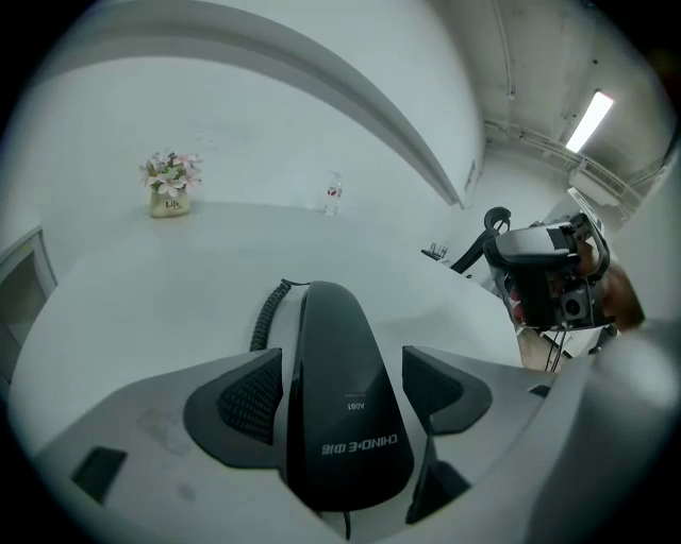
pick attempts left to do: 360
what depth is the spot at (460, 219) at
Give it in millimetres. -> Estimated at 2650 mm.
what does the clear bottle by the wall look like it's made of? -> clear plastic
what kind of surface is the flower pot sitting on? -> a plain white tabletop
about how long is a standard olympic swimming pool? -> 50 meters
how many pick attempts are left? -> there are 360 pick attempts left.
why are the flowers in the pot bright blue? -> they're not blue, they're pinkish white
The spot at (231, 233) is how far from the camera? Give it in millimetres. -> 321 mm.
Give me the range from the camera to the spot at (368, 251). Give it in millimetres. -> It's roughly 455 mm from the lens.
Depth of the little bottle located at (333, 194) from the viewer? Give it in millimetres. -> Its depth is about 714 mm.
